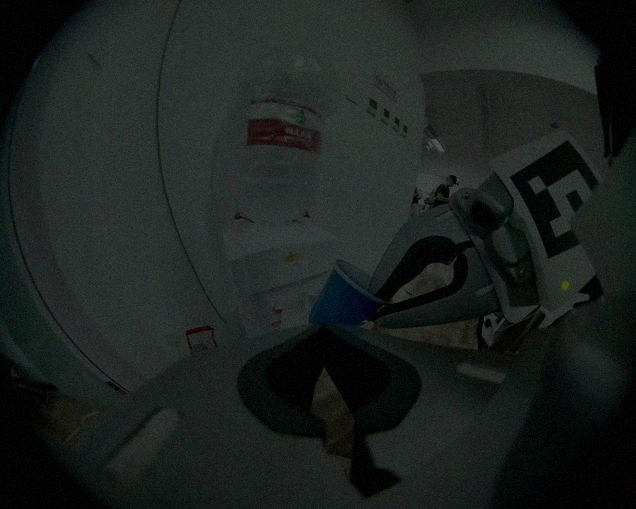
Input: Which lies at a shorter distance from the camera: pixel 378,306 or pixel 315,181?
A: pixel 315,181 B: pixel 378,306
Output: B
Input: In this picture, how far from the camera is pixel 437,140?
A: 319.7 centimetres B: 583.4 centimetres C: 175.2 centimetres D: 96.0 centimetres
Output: A
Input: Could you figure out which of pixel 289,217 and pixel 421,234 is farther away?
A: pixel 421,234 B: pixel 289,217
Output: B
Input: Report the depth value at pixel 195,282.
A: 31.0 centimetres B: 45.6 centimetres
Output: B
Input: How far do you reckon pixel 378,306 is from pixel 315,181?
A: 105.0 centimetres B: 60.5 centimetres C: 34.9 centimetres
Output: C
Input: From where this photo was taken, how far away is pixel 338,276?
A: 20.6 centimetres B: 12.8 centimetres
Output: B
